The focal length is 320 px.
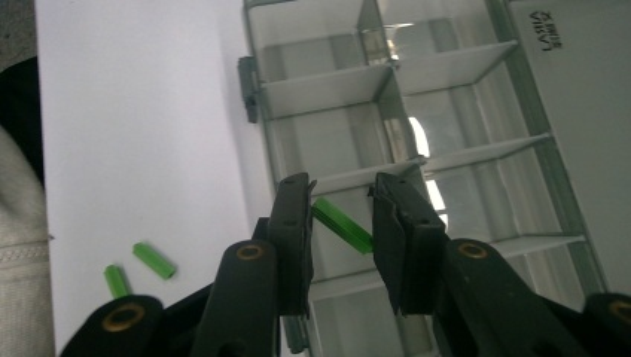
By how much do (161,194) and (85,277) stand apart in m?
0.06

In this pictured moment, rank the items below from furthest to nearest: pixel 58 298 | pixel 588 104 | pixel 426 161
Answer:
pixel 588 104, pixel 58 298, pixel 426 161

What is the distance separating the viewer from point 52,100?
0.615ft

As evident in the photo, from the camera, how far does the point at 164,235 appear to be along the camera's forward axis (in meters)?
0.18

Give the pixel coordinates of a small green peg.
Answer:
(343, 223)

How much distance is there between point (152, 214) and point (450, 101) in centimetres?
18.4

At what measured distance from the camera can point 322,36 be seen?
19.9 centimetres

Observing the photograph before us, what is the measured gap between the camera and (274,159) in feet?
0.48

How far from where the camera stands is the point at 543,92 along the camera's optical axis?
184mm

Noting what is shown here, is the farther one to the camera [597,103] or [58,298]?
[597,103]

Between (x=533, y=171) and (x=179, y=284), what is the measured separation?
20.9cm

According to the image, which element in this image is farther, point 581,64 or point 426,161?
point 581,64

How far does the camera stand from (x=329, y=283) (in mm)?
169

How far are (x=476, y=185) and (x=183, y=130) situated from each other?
6.76 inches

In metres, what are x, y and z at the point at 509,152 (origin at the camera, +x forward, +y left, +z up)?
(0.171, -0.103, 0.014)

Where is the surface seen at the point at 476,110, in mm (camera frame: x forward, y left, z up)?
(193, -97, 41)

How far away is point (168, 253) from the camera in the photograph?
175mm

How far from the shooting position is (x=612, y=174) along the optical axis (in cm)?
18.5
